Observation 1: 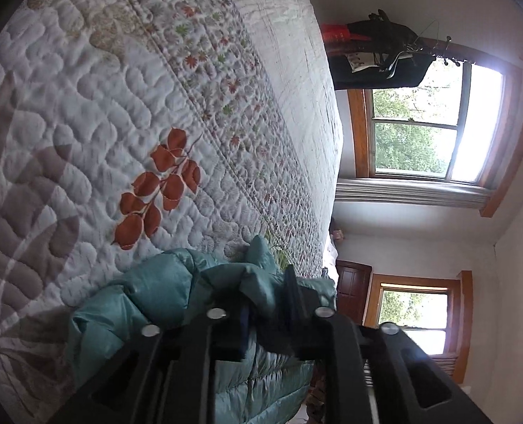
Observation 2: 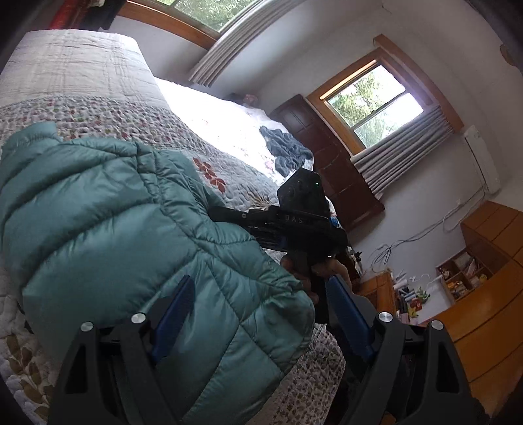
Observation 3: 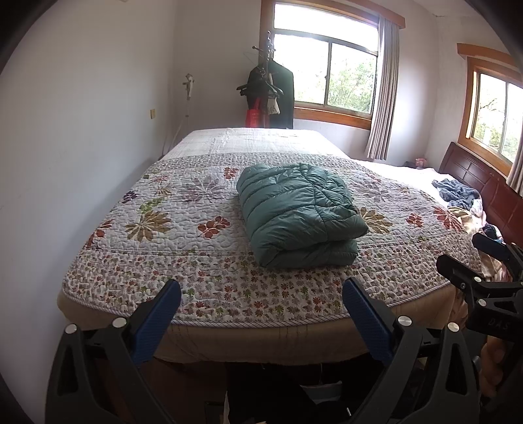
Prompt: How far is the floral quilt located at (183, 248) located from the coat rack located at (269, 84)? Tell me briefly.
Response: 71.1 in or so.

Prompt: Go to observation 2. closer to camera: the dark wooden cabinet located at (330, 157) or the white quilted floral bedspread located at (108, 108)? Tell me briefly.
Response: It looks like the white quilted floral bedspread is nearer.

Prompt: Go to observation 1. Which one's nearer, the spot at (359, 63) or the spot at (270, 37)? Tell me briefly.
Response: The nearer one is the spot at (270, 37).

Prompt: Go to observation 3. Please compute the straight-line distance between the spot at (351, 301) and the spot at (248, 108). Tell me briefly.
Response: roughly 90.7 in

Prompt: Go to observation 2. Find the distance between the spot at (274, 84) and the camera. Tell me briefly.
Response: Looks like 91.0 in.

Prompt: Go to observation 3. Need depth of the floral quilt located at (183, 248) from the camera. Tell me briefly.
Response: It's roughly 16.2 in from the lens.

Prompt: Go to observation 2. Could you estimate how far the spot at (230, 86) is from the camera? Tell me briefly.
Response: Roughly 79.7 in from the viewpoint.

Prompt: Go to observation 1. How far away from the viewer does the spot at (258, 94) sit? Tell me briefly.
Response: Its depth is about 9.5 in.

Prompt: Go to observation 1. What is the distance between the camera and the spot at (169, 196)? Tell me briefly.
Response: 5.7 in, roughly.

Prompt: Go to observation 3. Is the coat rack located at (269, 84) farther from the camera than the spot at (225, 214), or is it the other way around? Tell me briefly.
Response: The coat rack located at (269, 84) lies farther out.

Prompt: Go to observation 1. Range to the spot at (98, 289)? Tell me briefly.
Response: Around 3.7 in.

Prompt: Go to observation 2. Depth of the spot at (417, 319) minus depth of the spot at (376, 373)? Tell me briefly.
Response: Estimated 57.9 in.

